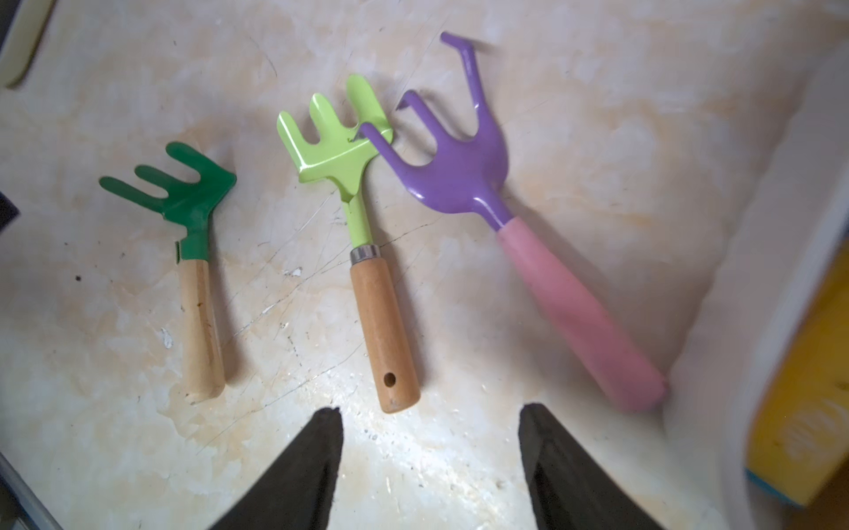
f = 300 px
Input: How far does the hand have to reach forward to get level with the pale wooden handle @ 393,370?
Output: 0.054 m in the pointing direction.
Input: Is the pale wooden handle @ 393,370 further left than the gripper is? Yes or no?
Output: Yes
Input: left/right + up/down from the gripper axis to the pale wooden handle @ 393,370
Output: Move 0.018 m left and 0.031 m down.
